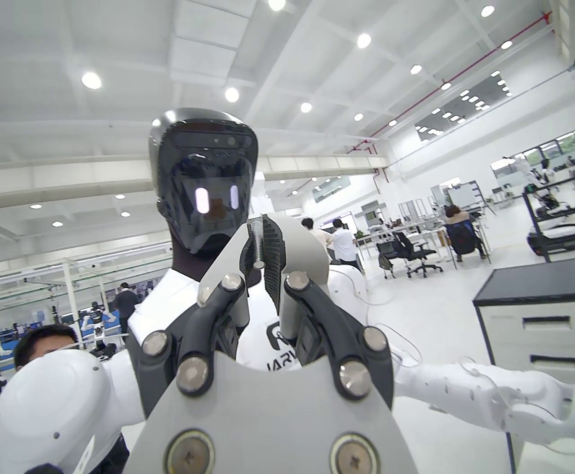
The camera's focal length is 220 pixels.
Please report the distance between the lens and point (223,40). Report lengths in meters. It's about 3.048 m away.
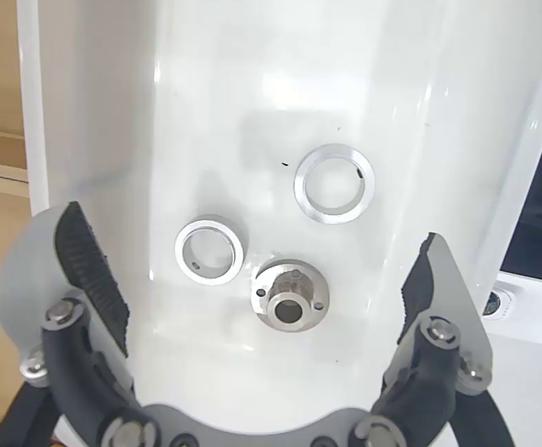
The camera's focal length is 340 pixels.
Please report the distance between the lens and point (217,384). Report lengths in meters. It's about 0.278 m away.
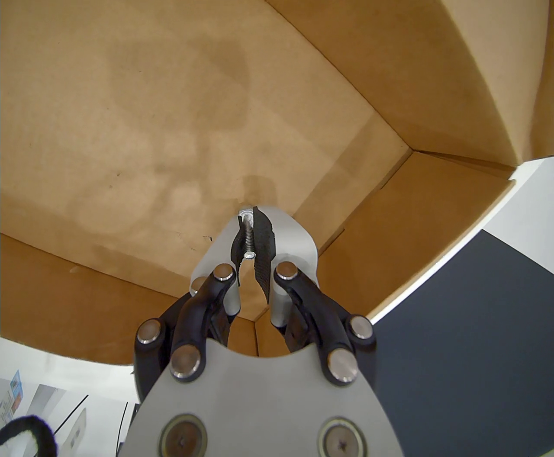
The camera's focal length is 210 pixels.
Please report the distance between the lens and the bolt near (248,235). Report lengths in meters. It's about 0.127 m away.
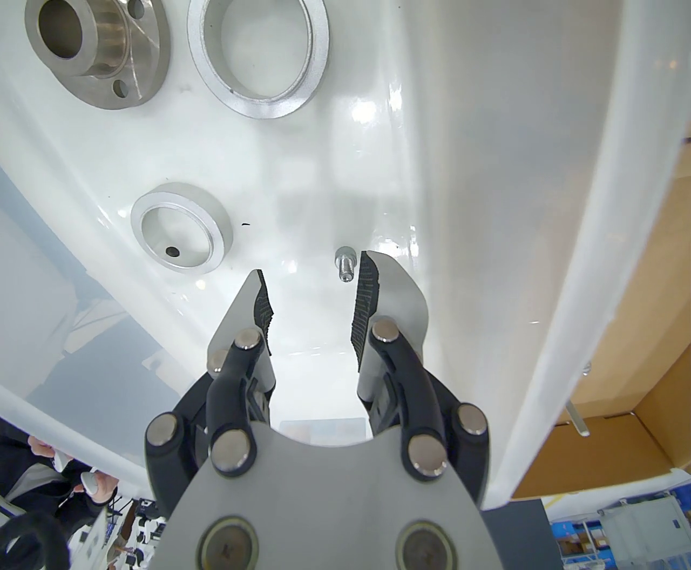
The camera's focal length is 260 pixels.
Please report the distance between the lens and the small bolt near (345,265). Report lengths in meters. It's about 0.140 m away.
